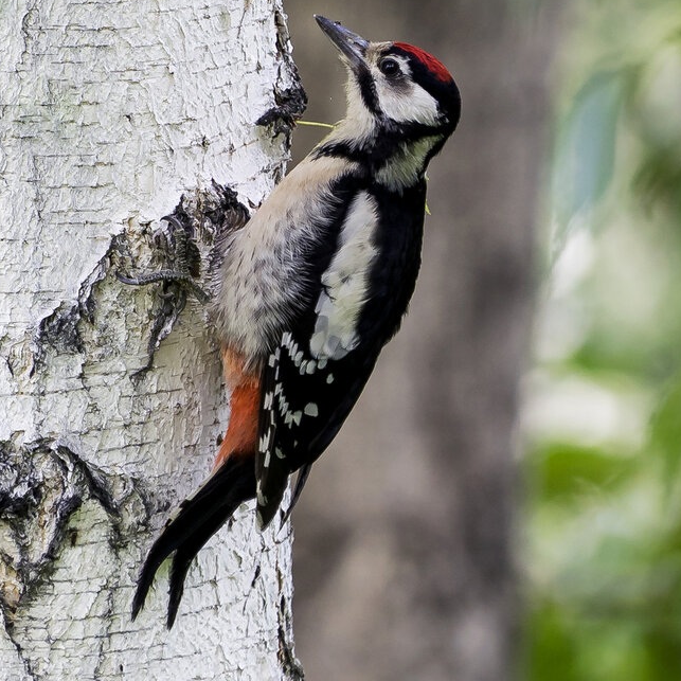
Checking the woodpecker against the spot at pixel column 16, row 488, the farther from the camera turns out to be the woodpecker.
Out of the spot at pixel column 40, row 422 and the spot at pixel column 359, row 9, the one further from the camera is the spot at pixel column 359, row 9.
The spot at pixel column 29, row 426 has a depth from the camera of 440 millimetres.
distance from the spot at pixel column 29, row 426 to the woodpecker at column 315, row 290 is roughly 190 millimetres
